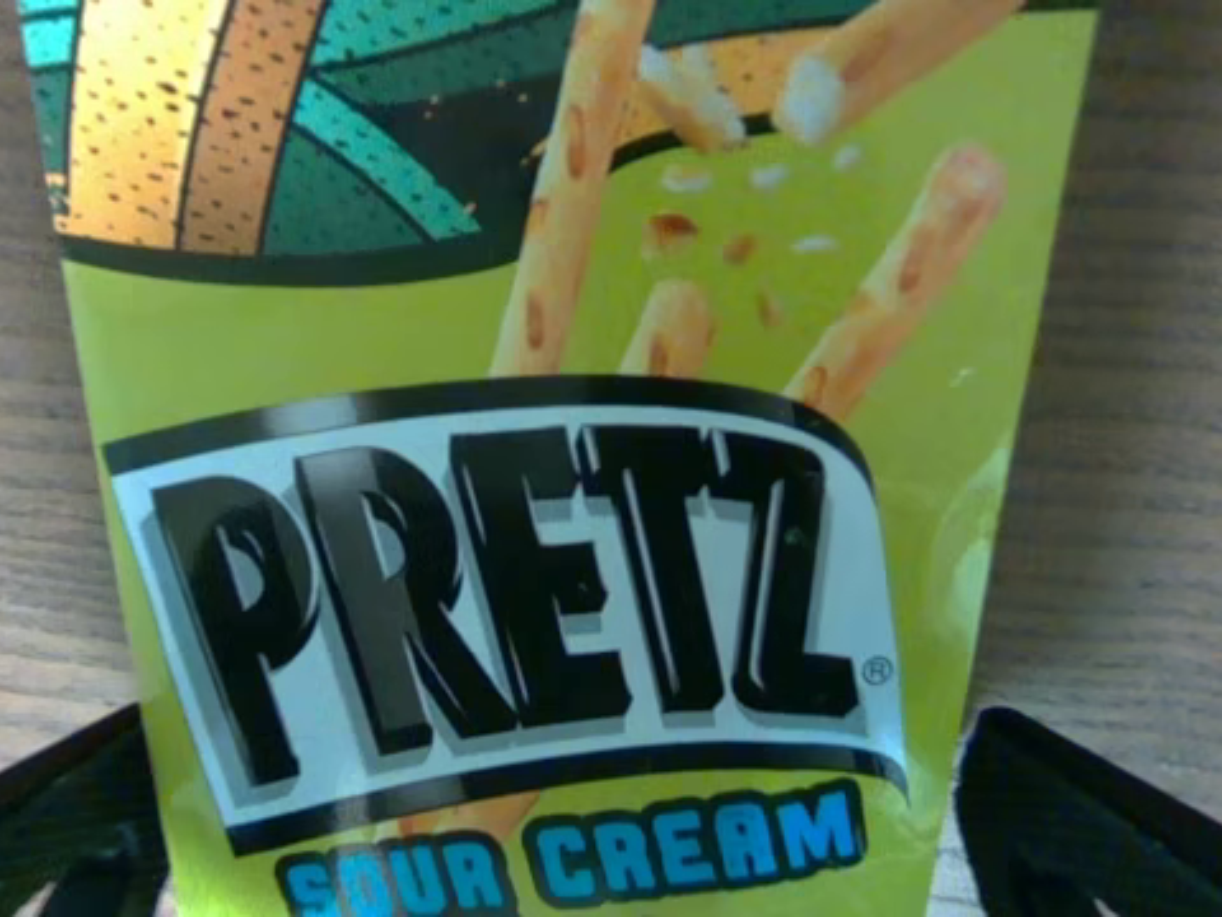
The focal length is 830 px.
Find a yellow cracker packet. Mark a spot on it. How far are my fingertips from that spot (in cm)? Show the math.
Where the fingertips would meet: at (558, 752), depth ~ 9.5 cm
Yellow cracker packet: at (556, 276), depth ~ 6.1 cm
Forward = object depth - fingertip depth = 6.1 - 9.5 = -3.4 cm
Right of the fingertips ~ 0.0 cm
Down from the fingertips ~ -4.7 cm
Total distance = sqrt(forward**2 + right**2 + down**2) = sqrt((-3.4)**2 + 0.0**2 + (-4.7)**2) = 5.8 cm
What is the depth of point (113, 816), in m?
0.085
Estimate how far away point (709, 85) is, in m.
0.057
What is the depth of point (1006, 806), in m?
0.087
